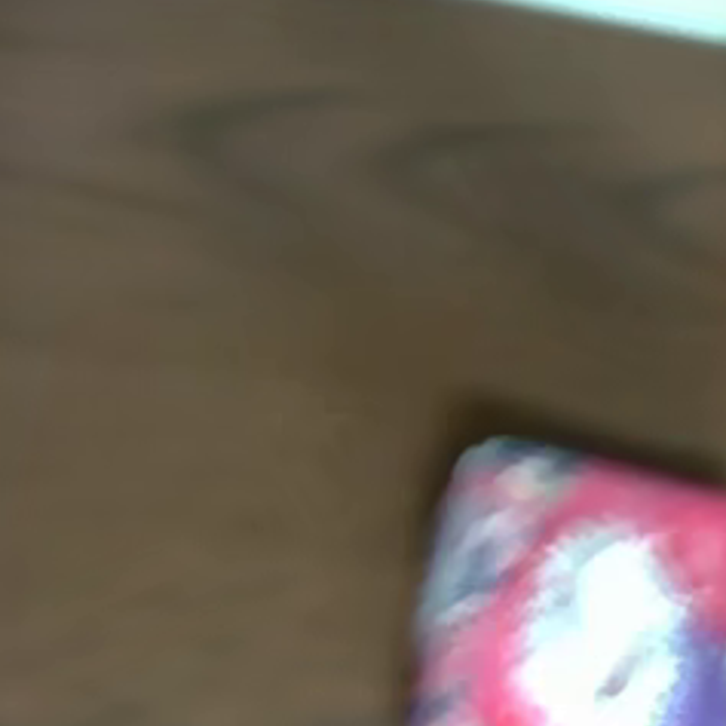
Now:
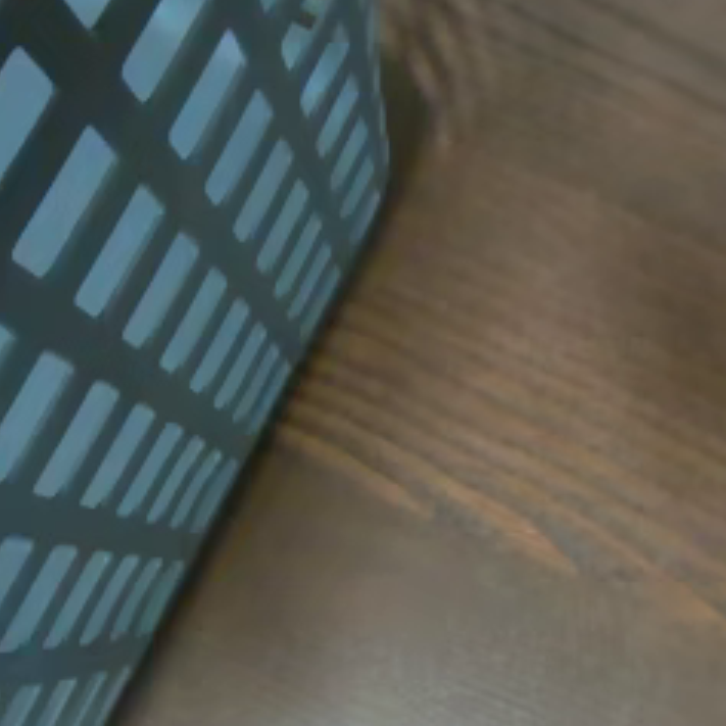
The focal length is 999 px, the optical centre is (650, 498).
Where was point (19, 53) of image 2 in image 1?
out of view
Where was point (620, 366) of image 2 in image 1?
[71, 502]
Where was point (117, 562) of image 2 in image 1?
out of view
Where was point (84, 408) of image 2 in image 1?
out of view
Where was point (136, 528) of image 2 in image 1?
out of view
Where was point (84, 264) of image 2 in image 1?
out of view
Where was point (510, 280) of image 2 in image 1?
out of view
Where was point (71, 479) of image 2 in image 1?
out of view
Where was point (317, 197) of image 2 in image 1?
out of view
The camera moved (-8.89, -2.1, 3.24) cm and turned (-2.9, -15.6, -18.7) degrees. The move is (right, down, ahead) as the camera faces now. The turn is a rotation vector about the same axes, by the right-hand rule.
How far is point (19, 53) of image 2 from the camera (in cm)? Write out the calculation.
In image 1: out of view, so can't triangulate
Estimated depth ≈ 16.2 cm
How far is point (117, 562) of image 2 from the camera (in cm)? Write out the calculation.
In image 1: out of view, so can't triangulate
Estimated depth ≈ 28.8 cm
